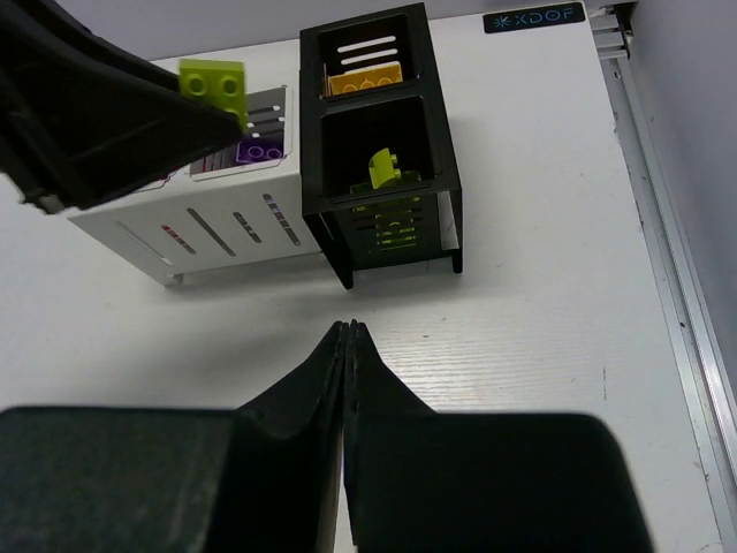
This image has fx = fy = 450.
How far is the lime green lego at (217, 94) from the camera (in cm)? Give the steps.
Actual size ≈ 3.0 cm
Opposite edges: (181, 93), (245, 96)
Apparent size = √((245 − 181)² + (96 − 93)²) = 64 px
Distance from the camera = focal length × actual size ÷ apparent size = 450 × 3.0 ÷ 64 = 21.1 cm
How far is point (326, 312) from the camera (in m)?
0.413
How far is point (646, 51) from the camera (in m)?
0.491
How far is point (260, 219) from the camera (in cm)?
36.6
